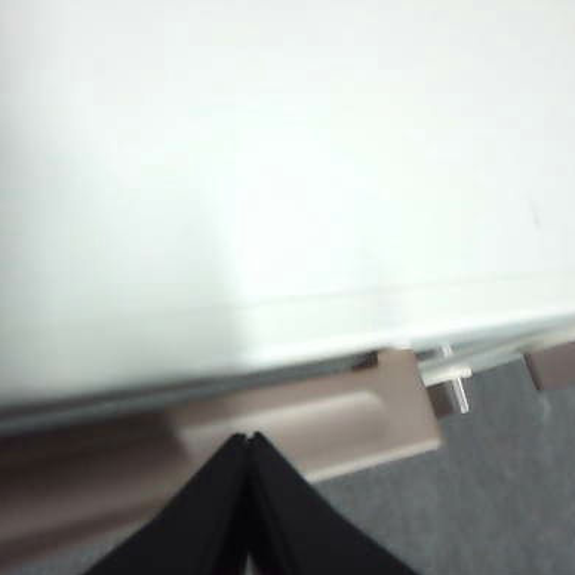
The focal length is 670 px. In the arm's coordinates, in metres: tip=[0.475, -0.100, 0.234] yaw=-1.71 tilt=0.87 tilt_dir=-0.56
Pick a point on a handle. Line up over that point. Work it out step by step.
Handle: at (148, 460)
Where the gripper would land: (46, 562)
Gap right in the picture ≈ -0.013 m, after correcting for the viewing angle (in raw pixels, the point is right of the landing spot)
Gap up in the picture ≈ 0.007 m
Picture right, in the arm's axes = (cos(yaw), sin(yaw)) = (cos(-1.71), sin(-1.71)) = (-0.139, -0.990)
Picture up, in the arm's axes = (-sin(yaw), cos(yaw)) = (0.990, -0.139)
Move = gap right × picture right + gap up × picture up = -0.013 × (-0.139, -0.990) + 0.007 × (0.990, -0.139) = (0.009, 0.012) m
Goal = tip + move = (0.475, -0.100) + (0.009, 0.012) = (0.484, -0.088) m
Length of the move = √(0.009² + 0.012²) = 0.015 m
Lined up before the move (within 0.02 m)? 0.015 < 0.02, so yes
